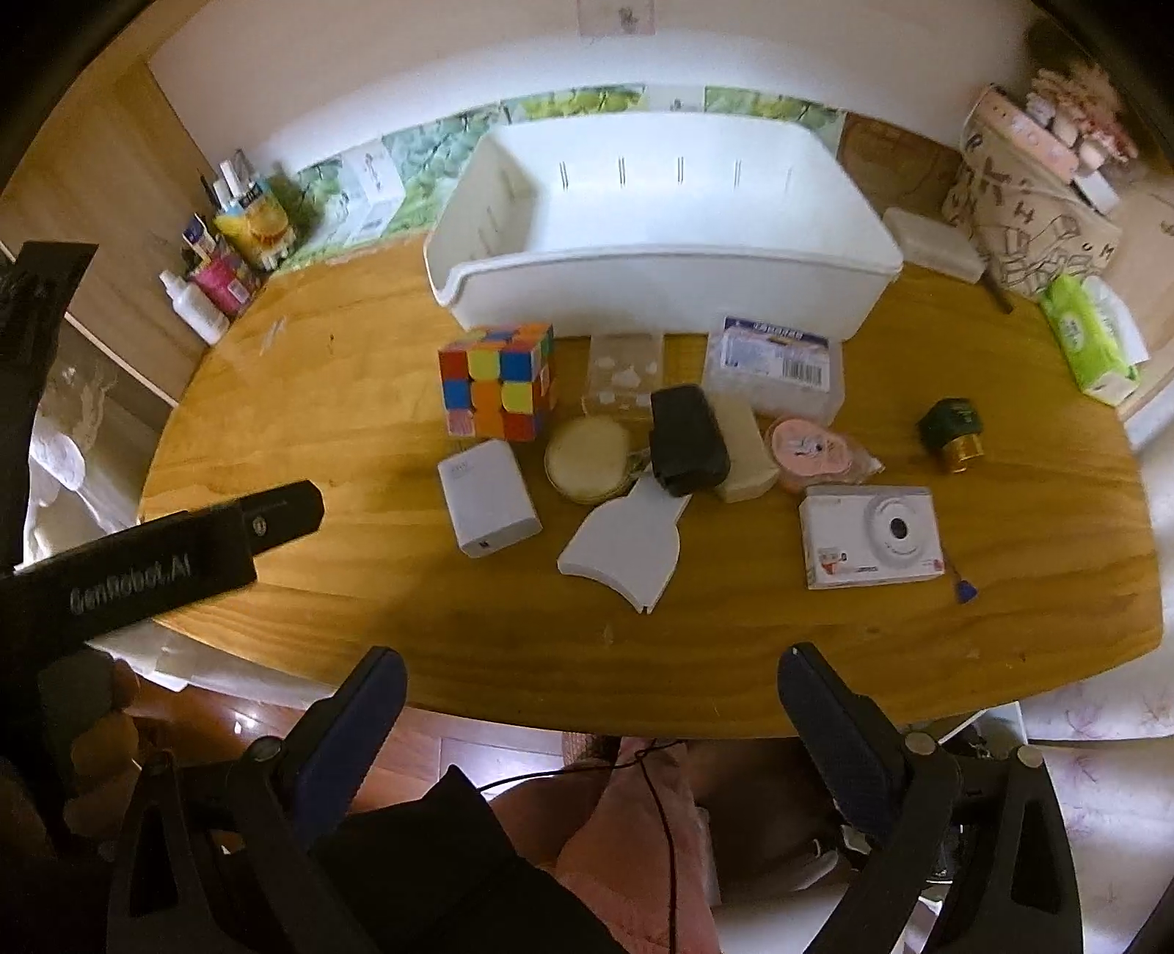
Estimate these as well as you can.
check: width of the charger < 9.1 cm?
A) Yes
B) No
A) Yes
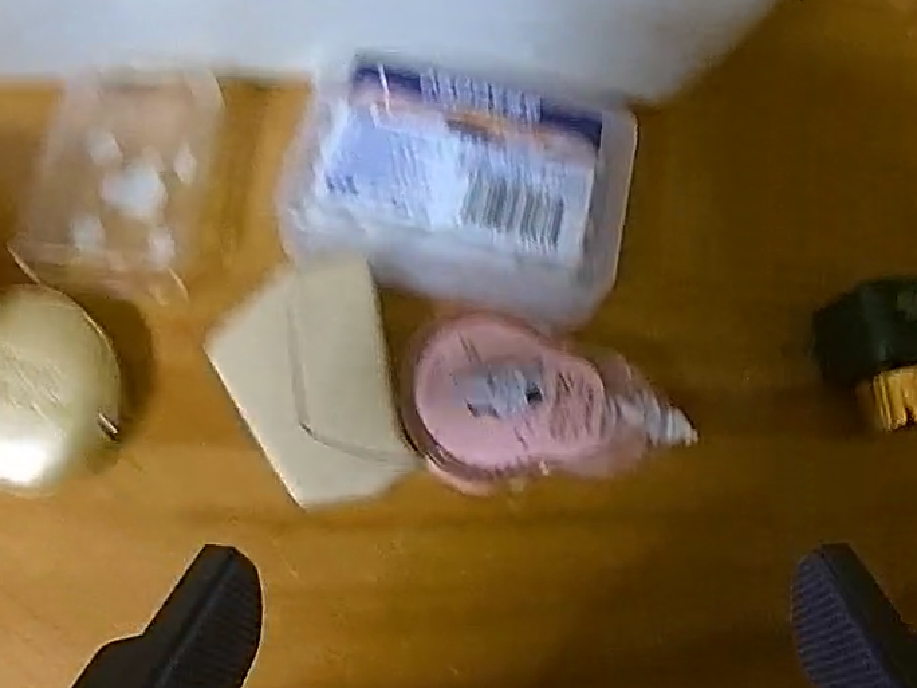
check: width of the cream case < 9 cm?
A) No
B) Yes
B) Yes
